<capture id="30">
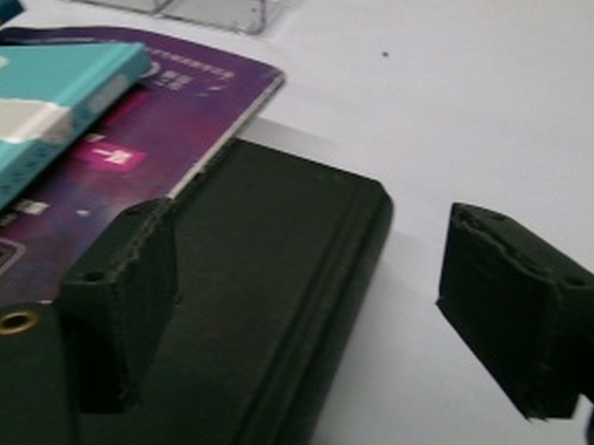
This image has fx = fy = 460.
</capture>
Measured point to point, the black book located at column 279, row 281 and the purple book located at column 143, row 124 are 3 inches apart.
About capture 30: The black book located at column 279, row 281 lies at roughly 5 inches from the camera.
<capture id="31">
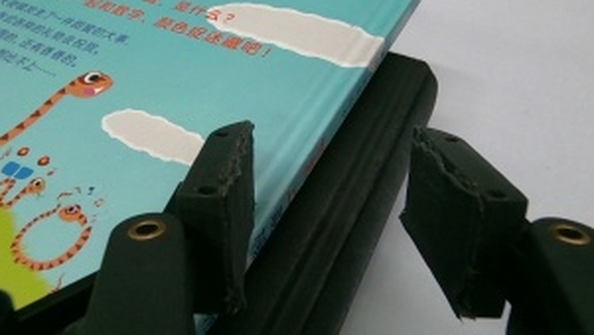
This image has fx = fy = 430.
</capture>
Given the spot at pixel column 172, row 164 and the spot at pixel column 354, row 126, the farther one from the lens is the spot at pixel column 354, row 126.
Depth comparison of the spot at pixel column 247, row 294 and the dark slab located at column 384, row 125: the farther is the dark slab located at column 384, row 125.
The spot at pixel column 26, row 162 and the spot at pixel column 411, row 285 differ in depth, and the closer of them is the spot at pixel column 26, row 162.
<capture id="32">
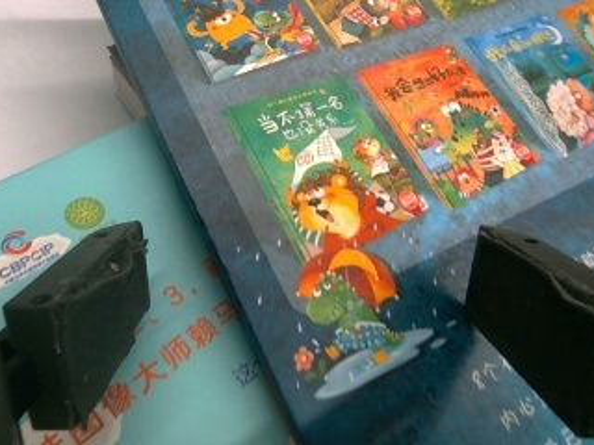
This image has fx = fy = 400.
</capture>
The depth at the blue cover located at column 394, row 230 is 4 inches.
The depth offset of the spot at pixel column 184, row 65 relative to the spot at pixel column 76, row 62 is -2 inches.
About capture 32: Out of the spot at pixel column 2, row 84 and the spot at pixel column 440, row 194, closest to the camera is the spot at pixel column 440, row 194.
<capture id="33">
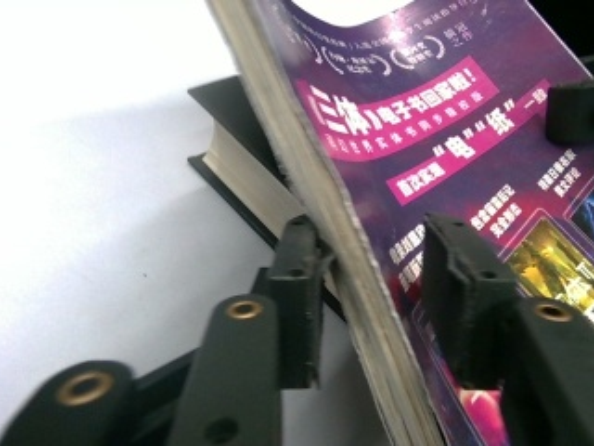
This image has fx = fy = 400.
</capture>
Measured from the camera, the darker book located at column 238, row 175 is 6 inches away.
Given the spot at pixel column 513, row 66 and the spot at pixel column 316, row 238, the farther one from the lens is the spot at pixel column 513, row 66.
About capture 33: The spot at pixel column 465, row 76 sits 7 inches from the camera.
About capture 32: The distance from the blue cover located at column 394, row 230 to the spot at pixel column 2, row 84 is 6 inches.
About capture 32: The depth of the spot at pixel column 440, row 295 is 4 inches.
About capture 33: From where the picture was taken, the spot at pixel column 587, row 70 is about 7 inches away.
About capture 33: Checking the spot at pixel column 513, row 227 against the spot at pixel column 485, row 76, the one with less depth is the spot at pixel column 513, row 227.
